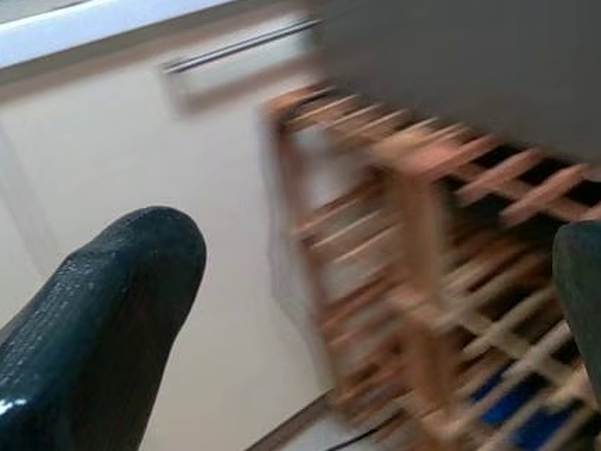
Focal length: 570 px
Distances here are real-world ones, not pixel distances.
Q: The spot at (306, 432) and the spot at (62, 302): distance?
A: 101.7 centimeters.
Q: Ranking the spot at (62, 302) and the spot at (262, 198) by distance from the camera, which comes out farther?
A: The spot at (262, 198).
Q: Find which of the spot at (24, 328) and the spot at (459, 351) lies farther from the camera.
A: The spot at (459, 351).
